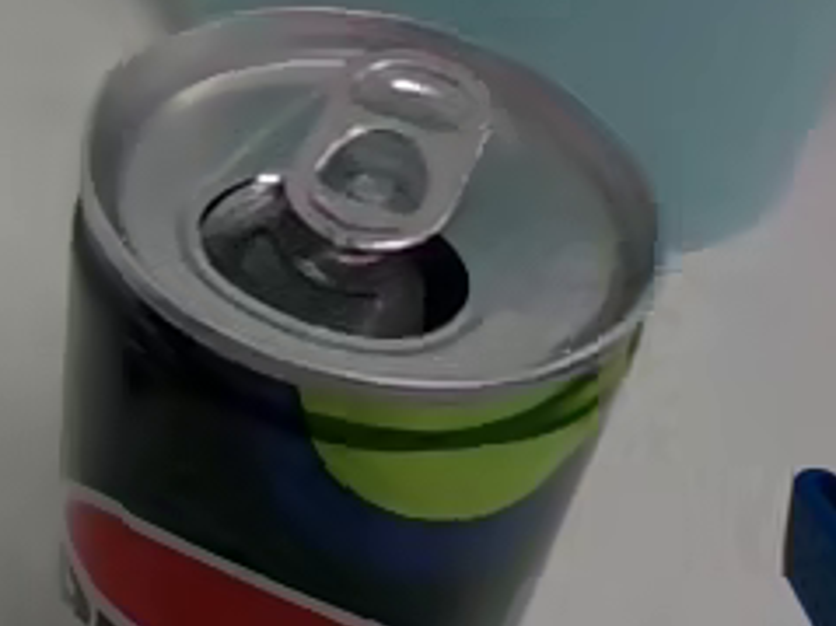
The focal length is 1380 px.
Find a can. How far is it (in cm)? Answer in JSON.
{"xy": [334, 365], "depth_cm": 10.3}
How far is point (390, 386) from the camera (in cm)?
10.3
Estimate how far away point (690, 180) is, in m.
0.272
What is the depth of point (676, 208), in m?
0.276
